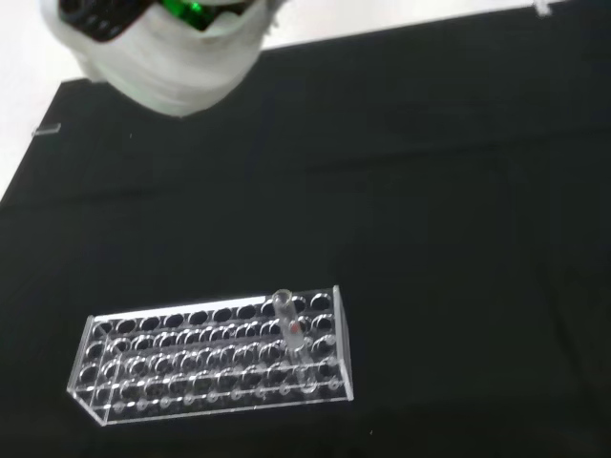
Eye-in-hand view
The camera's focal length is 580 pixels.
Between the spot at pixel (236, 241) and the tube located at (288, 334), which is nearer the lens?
The tube located at (288, 334) is nearer.
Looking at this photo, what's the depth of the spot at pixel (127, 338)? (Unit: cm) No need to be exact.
It's roughly 56 cm from the lens.
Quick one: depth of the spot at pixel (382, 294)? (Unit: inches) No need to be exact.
I'd estimate 24 in.
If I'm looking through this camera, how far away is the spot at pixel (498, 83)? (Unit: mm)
I'd estimate 829 mm.
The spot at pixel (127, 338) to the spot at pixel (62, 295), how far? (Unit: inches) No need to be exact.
Looks like 7 in.
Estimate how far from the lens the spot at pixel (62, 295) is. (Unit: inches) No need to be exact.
Looks like 27 in.
